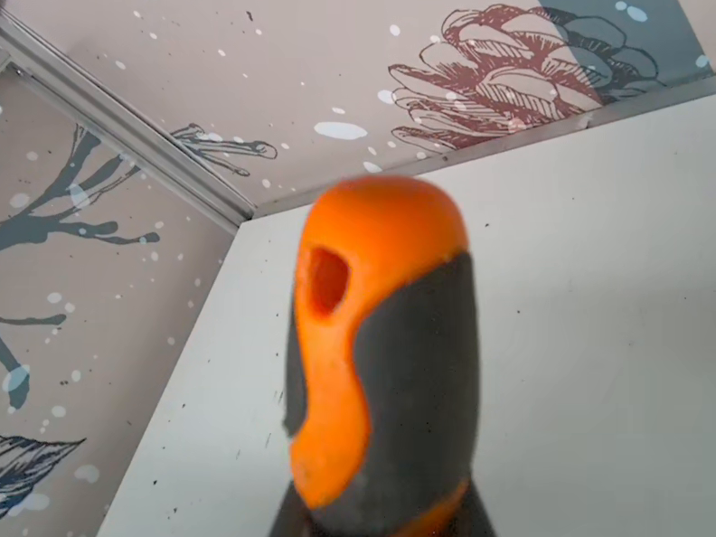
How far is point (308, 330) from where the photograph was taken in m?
0.073

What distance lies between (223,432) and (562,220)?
379 mm

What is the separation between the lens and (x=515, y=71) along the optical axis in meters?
0.504

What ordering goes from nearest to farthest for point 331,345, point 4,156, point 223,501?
point 331,345
point 223,501
point 4,156

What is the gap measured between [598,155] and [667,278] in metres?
0.118

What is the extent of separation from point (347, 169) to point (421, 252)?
665 millimetres

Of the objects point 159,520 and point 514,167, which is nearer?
point 514,167

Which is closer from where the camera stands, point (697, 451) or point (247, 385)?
point (697, 451)

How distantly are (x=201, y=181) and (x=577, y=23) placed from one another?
1.839ft

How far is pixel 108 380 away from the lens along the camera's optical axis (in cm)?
78.4

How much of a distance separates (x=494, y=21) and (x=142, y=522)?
0.557m

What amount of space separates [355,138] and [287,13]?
0.162 meters

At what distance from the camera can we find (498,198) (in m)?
0.502

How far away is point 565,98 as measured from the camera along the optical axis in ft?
1.661

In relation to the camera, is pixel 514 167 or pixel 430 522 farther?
pixel 514 167

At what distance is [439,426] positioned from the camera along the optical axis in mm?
72

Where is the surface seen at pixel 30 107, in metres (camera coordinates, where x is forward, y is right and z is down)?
(0.731, -0.394, -0.186)

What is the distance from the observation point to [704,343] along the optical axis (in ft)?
1.100

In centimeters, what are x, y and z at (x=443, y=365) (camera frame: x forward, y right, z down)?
(7.0, 1.0, 0.9)

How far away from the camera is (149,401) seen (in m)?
0.816

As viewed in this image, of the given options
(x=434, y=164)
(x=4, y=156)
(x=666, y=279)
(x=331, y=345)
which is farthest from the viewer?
(x=4, y=156)

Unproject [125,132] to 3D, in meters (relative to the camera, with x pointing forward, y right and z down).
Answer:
(0.781, -0.298, -0.168)

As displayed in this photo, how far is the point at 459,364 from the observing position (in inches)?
2.79
